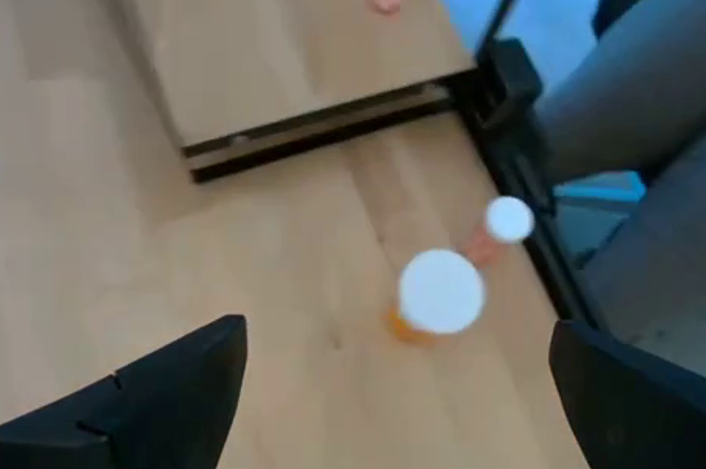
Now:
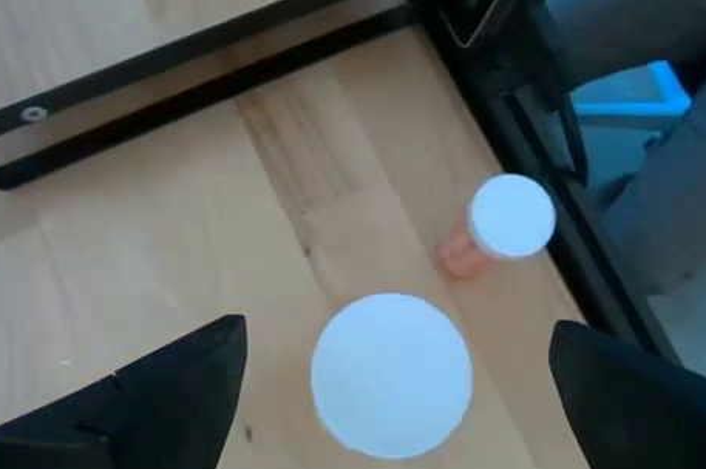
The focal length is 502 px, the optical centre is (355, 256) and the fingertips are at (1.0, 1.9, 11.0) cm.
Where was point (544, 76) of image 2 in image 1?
[533, 151]
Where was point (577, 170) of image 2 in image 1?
[551, 207]
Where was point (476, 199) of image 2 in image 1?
[490, 209]
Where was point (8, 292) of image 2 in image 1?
[192, 246]
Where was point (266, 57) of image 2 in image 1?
[360, 121]
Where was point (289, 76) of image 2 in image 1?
[374, 133]
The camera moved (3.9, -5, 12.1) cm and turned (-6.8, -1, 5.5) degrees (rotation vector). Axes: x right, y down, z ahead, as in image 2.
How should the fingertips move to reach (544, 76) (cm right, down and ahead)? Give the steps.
Same point in image 1: (533, 151)
Lens distortion: small, but there's too little parallax to triangulate reliably
Depth ~ 20.0 cm
Right of the camera = (x - centre x) * depth / focal length = (544 - 355) * 20.0 / 502 = 7.5 cm
Down from the camera = (y - centre y) * depth / focal length = (76 - 256) * 20.0 / 502 = -7.2 cm
Offset = (right, down, depth) - fingertips = (7.5, -7.2, 20.0) - (1.0, 1.9, 11.0) = (6.5, -9.1, 9.0) cm
Would closing now pinch that exact spot? no
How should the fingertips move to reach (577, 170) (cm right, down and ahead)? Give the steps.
Same point in image 1: (551, 207)
Lens distortion: small
With the camera's turn undone = (551, 207) rotated by (6.8, 1, -5.5) degrees = (557, 126)
Parallax in y = 126 - 170 = -44 px
Pixels from centre = 126 - 256 = -130 px
Depth = (focal length * move down - pixels from centre * move ahead) / parallax = (502 * (-5) - (-130) * 12.1) / (-44) = (-2510 - (-1573)) / (-44) = -937 / (-44) = 21.3 cm
Right of the camera = (x - centre x) * depth / focal length = (577 - 355) * 21.3 / 502 = 9.4 cm
Down from the camera = (y - centre y) * depth / focal length = (170 - 256) * 21.3 / 502 = -3.6 cm
Offset = (right, down, depth) - fingertips = (9.4, -3.6, 21.3) - (1.0, 1.9, 11.0) = (8.4, -5.5, 10.3) cm
Would closing now pinch that exact spot? no
